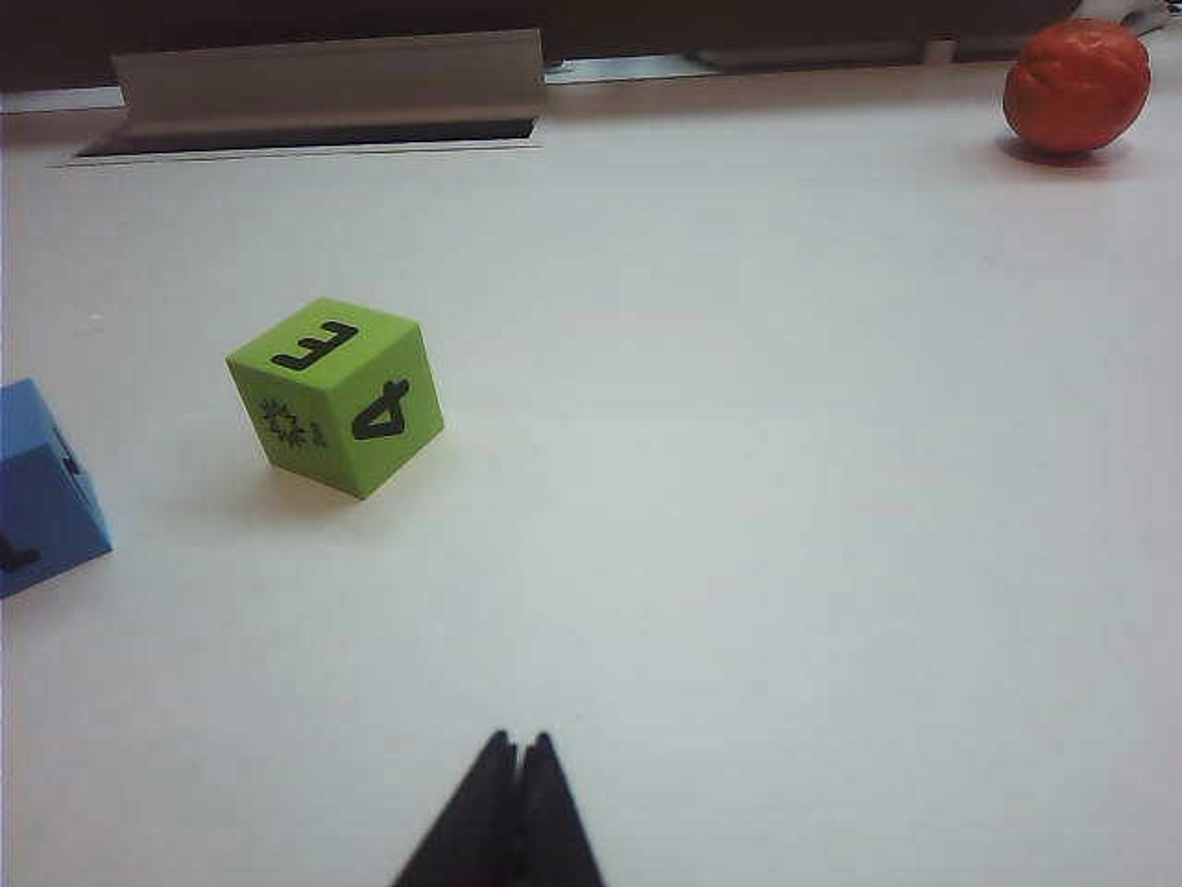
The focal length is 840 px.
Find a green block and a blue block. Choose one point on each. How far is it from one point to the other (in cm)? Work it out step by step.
Green block: pixel (335, 383), depth ≈ 28.8 cm
Blue block: pixel (50, 518), depth ≈ 28.5 cm
Difference across the image ≈ 10.5 cm
Depth difference = 28.8 - 28.5 = 0.3 cm
Straight-line distance = √(difference across the image² + depth difference²) = √(10.5² + 0.3²) = 10.5 cm
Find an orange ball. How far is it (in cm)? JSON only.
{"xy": [1077, 84], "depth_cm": 47.7}
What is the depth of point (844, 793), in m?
0.212
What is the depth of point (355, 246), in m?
0.498
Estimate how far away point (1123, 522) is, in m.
0.278
